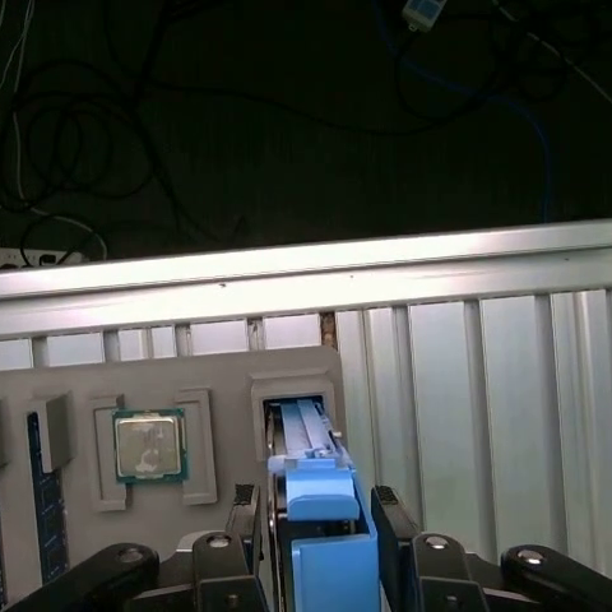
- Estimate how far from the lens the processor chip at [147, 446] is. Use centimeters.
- 25.9 cm
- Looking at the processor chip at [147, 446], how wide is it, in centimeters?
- 3.6 cm
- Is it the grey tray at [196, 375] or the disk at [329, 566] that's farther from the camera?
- The grey tray
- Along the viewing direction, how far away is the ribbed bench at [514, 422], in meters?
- 0.280 m
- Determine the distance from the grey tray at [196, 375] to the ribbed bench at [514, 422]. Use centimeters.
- 17.8 cm
